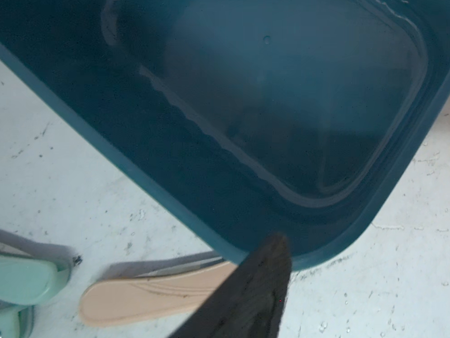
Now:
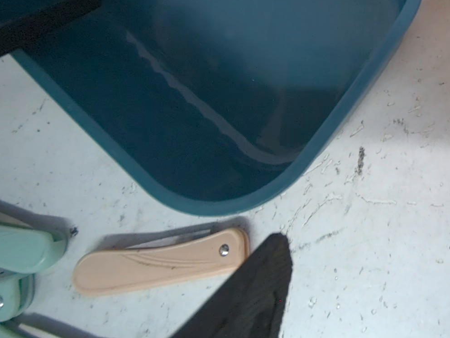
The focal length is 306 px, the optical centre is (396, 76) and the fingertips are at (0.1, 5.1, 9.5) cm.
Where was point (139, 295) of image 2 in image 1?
[147, 325]
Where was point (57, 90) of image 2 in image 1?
[70, 114]
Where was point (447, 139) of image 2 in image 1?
out of view
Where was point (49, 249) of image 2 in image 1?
[53, 279]
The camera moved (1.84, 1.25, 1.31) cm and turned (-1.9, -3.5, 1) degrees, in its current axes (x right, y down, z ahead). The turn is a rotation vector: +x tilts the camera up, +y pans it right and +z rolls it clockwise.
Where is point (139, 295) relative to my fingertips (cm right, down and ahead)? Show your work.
In image 1: (147, 325)
Lens distortion: small
With the camera's turn undone = (147, 325) rotated by (1.9, 3.5, -1) degrees = (186, 302)
Parallax in x = 186 - 139 = 47 px
Pixels from centre = 186 - 396 = -210 px
Depth = (focal length * move right - pixels from centre * move ahead) / parallax = (306 * 1.84 - (-210) * 1.31) / 47 = (563.04 - (-275.1)) / 47 = 838.14 / 47 = 17.8 cm
Right of the camera: about -15.0 cm
Down from the camera: about 12.0 cm
From the fingertips = (right, down, depth) - fingertips = (-15.0, 12.0, 17.8) - (0.1, 5.1, 9.5) = (-15.1, 6.9, 8.3) cm
Would closing now pinch that exact spot? no
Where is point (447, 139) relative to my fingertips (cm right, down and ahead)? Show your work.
In image 1: out of view, so can't triangulate
Depth by eye: about 18.8 cm
Right of the camera: about 3.1 cm
Down from the camera: about 3.7 cm
From the fingertips = (right, down, depth) - fingertips = (3.1, 3.7, 18.8) - (0.1, 5.1, 9.5) = (3.0, -1.4, 9.3) cm
Would closing now pinch that exact spot? no
